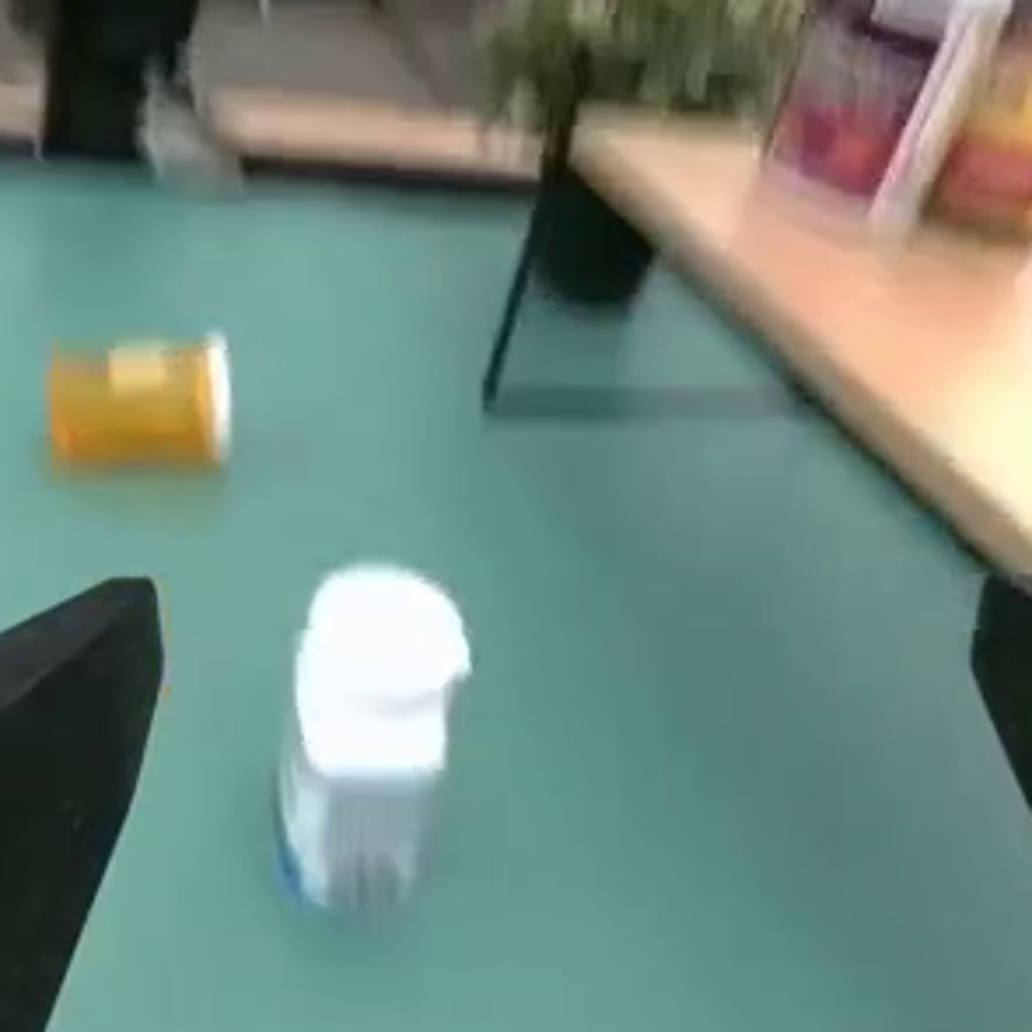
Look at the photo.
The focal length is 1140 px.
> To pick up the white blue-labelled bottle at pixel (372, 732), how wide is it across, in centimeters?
Something like 4.1 cm.
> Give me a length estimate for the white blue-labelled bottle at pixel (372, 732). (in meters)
around 0.093 m
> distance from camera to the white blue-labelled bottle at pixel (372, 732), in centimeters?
That's 27.8 cm.
